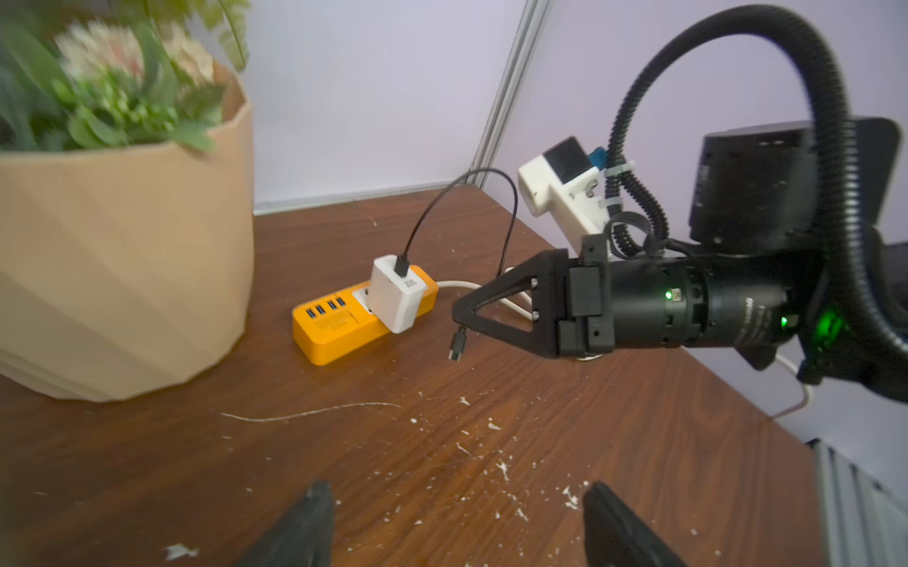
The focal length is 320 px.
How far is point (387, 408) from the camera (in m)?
0.293
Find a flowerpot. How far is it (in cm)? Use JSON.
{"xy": [127, 227], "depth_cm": 14.6}
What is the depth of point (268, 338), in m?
0.304
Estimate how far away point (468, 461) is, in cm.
28.4
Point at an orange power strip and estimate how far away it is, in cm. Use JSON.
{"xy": [336, 323], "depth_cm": 29.9}
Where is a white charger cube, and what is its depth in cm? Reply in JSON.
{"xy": [395, 294], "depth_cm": 29.1}
